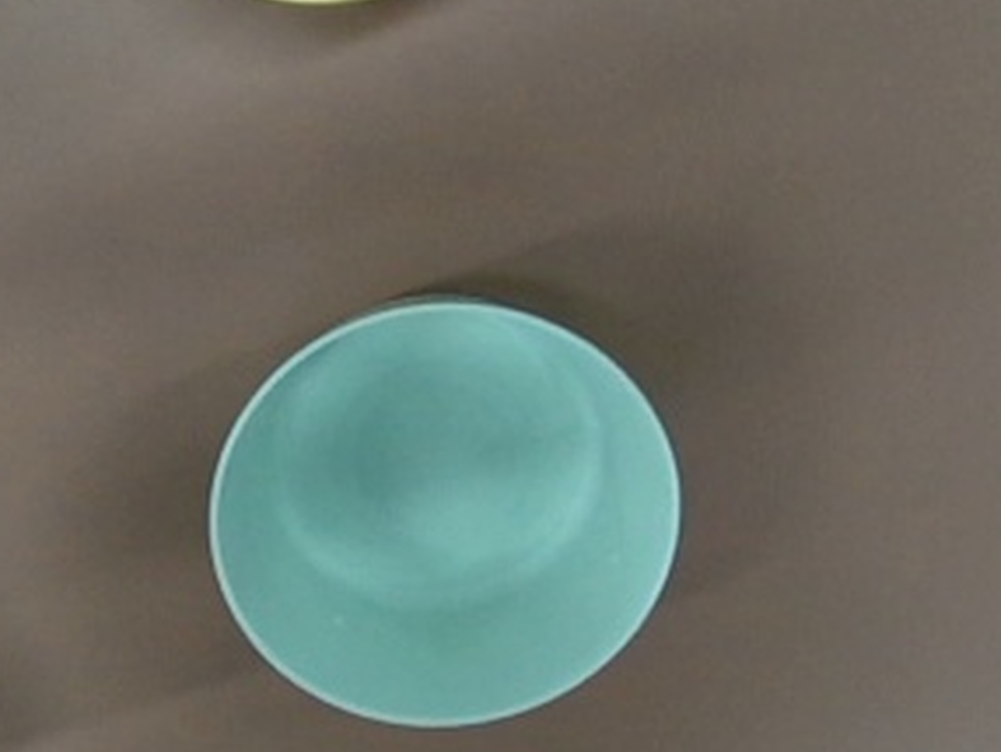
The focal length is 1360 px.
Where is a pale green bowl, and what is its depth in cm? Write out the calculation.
Position in the image: (446, 512)
Endpoints: (211, 514), (677, 514)
Apparent size = 677 - 211 = 466 px
Actual size ≈ 12.1 cm
Distance = focal length × actual size / apparent size = 1360 × 12.1 / 466 = 35.3 cm
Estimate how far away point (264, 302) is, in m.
0.359
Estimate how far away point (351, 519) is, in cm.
38.2
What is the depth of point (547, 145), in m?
0.346
